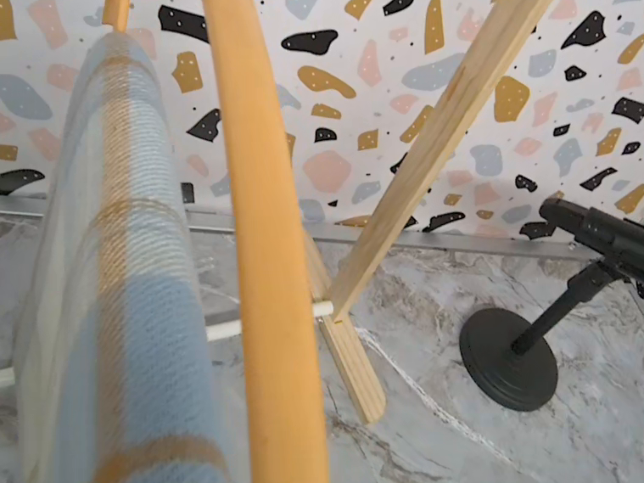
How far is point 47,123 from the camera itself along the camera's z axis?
0.509m

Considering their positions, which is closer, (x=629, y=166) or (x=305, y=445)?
(x=305, y=445)

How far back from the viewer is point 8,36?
17.51 inches

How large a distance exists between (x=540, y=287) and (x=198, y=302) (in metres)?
0.645

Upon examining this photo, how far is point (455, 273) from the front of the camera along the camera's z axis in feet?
2.228

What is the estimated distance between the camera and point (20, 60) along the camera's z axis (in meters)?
0.462

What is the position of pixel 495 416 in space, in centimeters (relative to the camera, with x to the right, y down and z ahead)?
(17.0, 16.1, 57.4)

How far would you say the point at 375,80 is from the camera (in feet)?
1.812

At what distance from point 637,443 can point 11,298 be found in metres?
0.633

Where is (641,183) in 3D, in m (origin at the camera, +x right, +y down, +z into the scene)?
(0.410, -0.070, 0.746)

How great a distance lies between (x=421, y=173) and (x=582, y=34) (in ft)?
0.830

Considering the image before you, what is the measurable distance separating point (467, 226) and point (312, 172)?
0.780ft

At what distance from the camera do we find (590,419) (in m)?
0.615

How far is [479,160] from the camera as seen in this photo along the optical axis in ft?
2.171

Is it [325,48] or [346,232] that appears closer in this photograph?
[325,48]

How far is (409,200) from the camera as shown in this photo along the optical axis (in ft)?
1.526

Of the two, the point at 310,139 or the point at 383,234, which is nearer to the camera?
the point at 383,234

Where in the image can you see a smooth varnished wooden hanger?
(260, 189)
